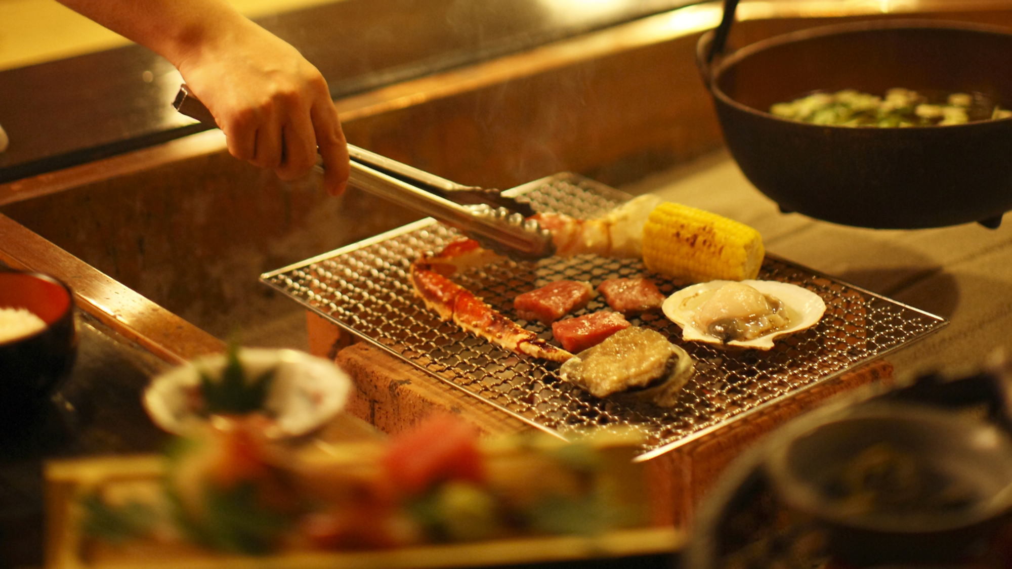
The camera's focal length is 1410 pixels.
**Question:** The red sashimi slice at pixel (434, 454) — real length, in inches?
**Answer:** 1.6 in

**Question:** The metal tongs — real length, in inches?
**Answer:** 10.8 in

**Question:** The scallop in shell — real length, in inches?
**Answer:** 4.5 in

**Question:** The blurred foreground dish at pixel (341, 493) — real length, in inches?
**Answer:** 10.0 in

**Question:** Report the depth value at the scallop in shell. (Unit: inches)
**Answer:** 39.4 in

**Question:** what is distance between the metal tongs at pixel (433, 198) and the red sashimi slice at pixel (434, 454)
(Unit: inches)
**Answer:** 14.1 in

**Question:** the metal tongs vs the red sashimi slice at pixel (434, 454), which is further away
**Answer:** the metal tongs

